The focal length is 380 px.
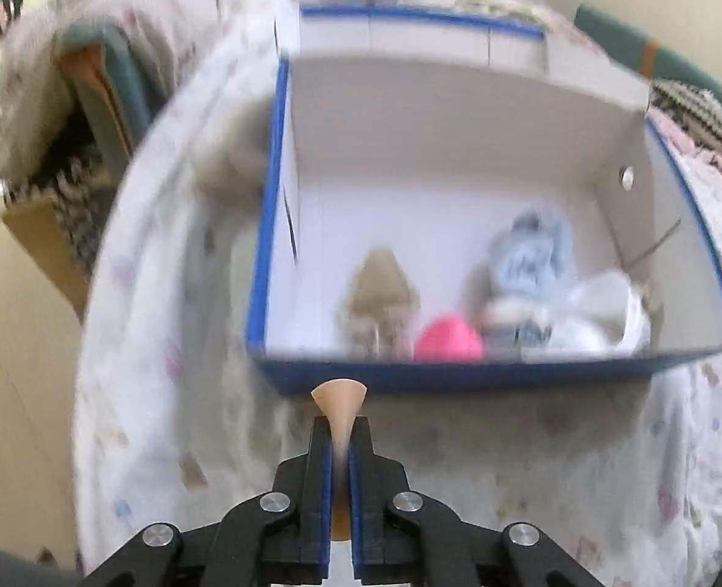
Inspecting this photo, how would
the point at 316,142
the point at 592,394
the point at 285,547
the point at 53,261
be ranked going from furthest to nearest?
the point at 53,261
the point at 316,142
the point at 592,394
the point at 285,547

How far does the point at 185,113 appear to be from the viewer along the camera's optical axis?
0.41 metres

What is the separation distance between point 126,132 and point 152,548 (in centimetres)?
55.5

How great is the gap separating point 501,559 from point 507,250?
0.25 m

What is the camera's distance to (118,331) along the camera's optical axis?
25.3 cm

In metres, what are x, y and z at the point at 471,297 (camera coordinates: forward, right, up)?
(0.297, 0.089, -0.002)

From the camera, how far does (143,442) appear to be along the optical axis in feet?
0.61

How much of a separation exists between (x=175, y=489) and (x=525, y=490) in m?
0.23

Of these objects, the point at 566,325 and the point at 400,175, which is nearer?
the point at 566,325

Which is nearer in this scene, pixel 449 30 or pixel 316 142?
pixel 316 142

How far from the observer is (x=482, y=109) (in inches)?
11.45

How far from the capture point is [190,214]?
0.33m

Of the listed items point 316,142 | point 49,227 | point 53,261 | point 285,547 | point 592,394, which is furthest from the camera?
point 53,261

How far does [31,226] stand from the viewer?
0.57 meters

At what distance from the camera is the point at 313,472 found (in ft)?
0.28

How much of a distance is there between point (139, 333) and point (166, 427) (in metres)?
0.07

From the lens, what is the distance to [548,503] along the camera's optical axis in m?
0.21

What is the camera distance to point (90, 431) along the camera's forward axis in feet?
0.65

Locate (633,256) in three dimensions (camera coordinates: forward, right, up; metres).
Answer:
(0.310, 0.275, 0.044)

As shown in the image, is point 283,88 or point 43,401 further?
point 43,401

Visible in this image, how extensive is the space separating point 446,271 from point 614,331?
0.500ft

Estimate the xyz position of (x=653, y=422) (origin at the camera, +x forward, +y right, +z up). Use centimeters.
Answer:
(24.5, 26.1, -10.5)

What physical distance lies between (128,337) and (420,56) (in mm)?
300
